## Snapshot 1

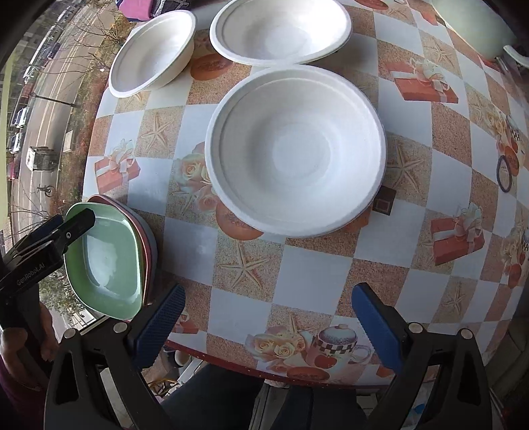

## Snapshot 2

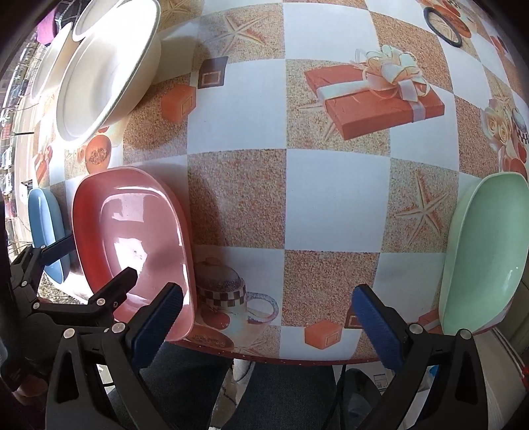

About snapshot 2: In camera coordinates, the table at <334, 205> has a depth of 4.0 inches.
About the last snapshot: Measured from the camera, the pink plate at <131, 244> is 5.1 inches away.
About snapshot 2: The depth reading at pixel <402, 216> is 3.8 inches.
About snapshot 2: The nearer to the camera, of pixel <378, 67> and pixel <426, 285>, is pixel <378, 67>.
